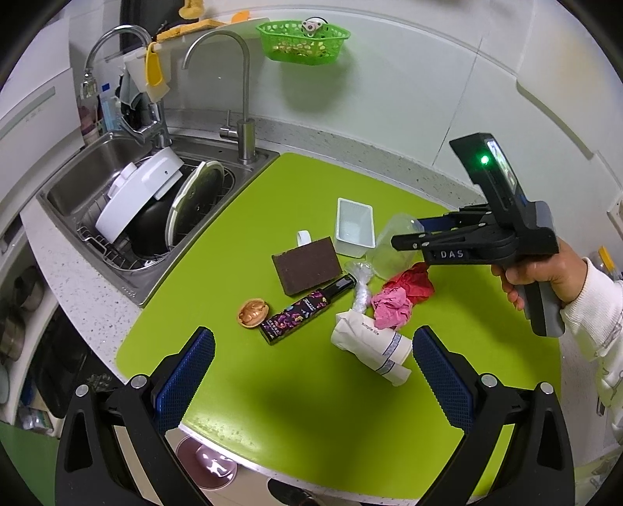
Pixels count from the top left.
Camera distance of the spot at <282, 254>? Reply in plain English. 10.4 in, roughly.
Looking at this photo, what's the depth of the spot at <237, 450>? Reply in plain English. Around 6.8 in.
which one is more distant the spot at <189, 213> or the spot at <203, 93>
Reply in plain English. The spot at <203, 93> sits farther back.
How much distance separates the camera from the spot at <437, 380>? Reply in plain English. Somewhere near 3.1 in.
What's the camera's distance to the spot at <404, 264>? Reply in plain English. 11.0 in.
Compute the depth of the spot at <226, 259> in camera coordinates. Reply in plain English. It's 11.9 in away.
